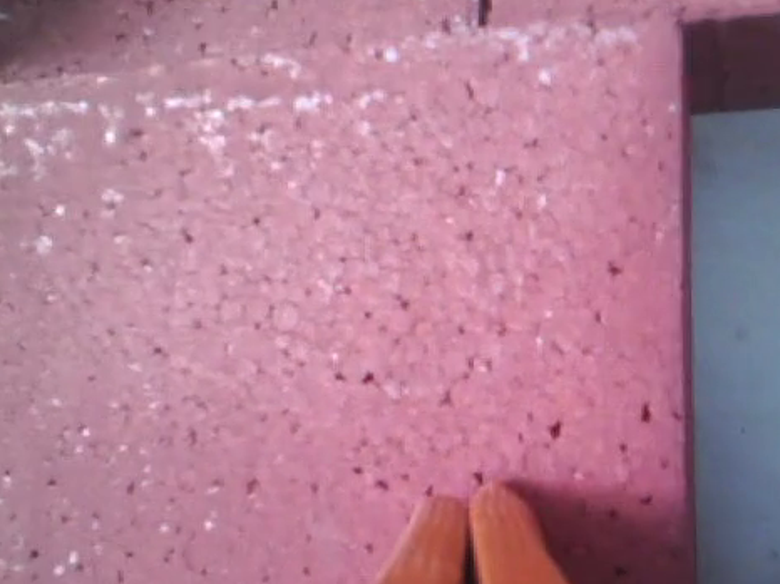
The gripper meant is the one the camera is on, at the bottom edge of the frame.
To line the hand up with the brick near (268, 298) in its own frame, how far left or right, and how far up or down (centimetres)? left: 3.3 centimetres and up: 3.1 centimetres
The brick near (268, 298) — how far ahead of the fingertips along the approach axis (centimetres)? 2.6 centimetres
